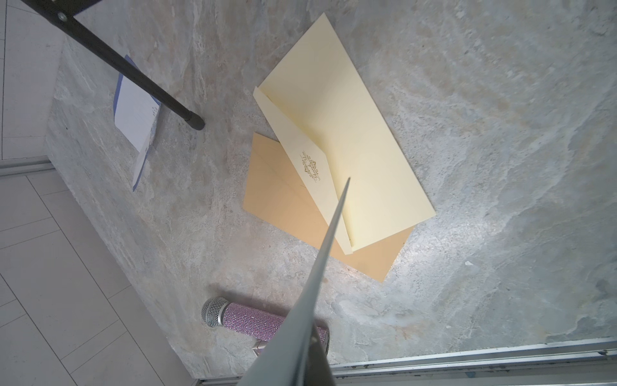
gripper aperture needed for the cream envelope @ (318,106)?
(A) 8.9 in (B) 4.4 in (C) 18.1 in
B
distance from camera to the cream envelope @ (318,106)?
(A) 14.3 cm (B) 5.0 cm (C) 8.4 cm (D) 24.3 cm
D
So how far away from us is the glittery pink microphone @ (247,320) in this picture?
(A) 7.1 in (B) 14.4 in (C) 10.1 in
B
